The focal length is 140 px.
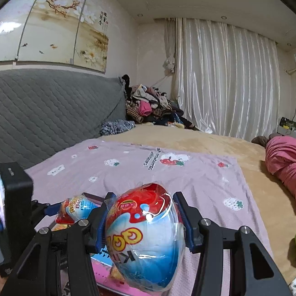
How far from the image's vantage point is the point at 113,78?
161.0 centimetres

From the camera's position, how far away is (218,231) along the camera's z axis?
59mm

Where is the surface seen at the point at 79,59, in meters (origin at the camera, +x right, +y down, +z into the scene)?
(-0.684, -0.921, 1.084)

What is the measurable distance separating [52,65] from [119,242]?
4.384ft

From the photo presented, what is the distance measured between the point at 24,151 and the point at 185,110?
7.525 ft

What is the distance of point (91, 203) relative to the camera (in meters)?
0.195

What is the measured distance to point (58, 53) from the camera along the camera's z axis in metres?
0.826

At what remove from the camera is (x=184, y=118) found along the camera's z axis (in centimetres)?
207.1

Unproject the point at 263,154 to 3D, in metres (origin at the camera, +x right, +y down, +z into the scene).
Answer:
(0.959, 0.030, 0.876)

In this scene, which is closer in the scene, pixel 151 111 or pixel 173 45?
pixel 151 111

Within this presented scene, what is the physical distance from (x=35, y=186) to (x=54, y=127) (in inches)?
19.11

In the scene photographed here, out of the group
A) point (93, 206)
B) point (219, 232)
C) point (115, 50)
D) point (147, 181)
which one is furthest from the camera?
point (115, 50)

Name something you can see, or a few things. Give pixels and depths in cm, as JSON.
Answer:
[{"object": "box", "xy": [107, 273], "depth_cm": 18.3}]

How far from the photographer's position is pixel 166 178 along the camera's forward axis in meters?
0.522

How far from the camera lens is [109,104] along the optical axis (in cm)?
136.7

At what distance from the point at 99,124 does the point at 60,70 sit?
2.043 feet

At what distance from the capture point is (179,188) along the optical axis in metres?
0.455

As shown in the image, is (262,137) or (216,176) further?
(262,137)
